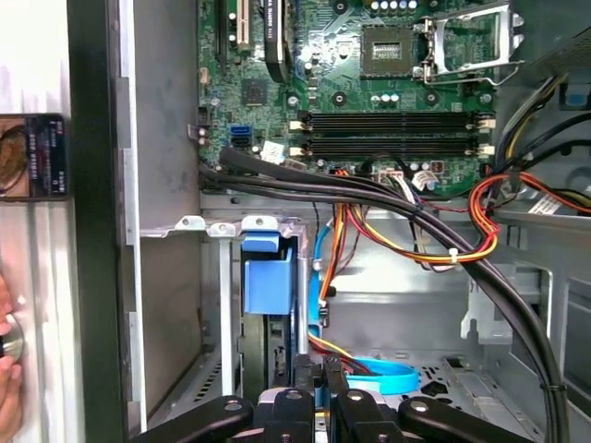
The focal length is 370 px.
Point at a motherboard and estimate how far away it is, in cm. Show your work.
Location: (312, 85)
Endpoints: (199, 97), (493, 97)
Size in pixels = 493 - 199 = 294 px
Actual size ≈ 24.5 cm
Distance = focal length · actual size / size in pixels = 370 · 24.5 / 294 = 30.8 cm
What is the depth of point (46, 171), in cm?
33.6
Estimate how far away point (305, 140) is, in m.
0.293
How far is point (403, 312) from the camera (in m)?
0.332
